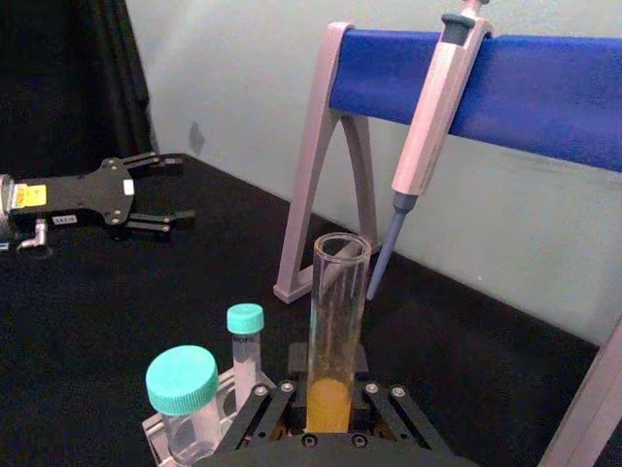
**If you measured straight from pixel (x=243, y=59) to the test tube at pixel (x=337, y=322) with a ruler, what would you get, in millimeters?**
597 millimeters

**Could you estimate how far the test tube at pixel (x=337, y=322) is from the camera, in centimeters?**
11.7 centimeters

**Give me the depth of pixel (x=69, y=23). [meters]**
0.806 meters

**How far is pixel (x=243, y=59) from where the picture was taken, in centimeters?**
61.5 centimeters

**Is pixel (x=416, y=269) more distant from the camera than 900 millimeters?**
No

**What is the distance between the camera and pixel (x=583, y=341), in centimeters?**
37.3 centimeters

